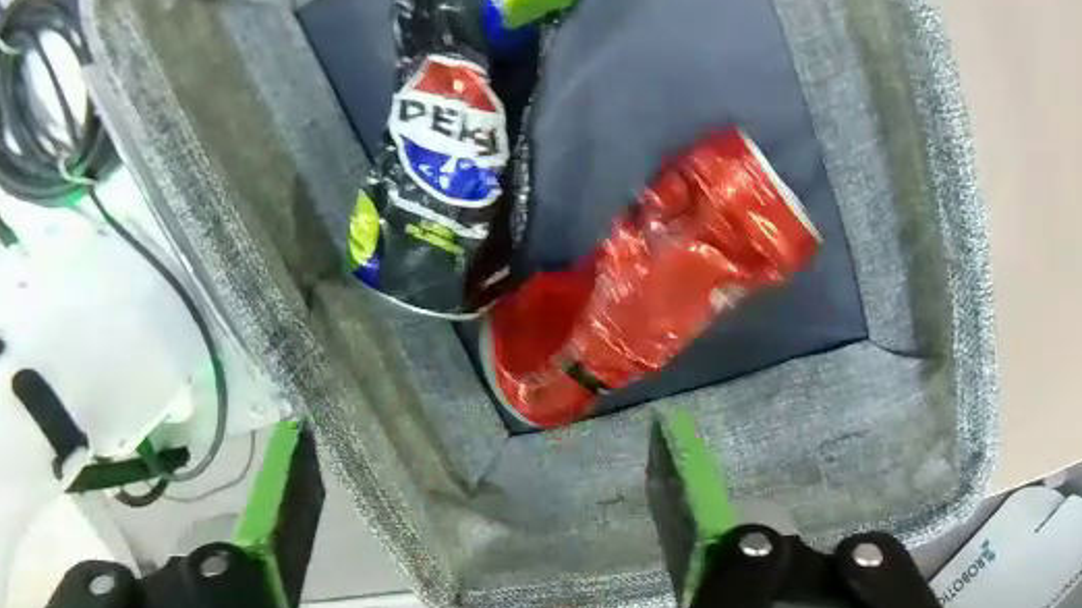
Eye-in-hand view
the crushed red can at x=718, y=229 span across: 4.5cm
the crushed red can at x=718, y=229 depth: 22.6cm
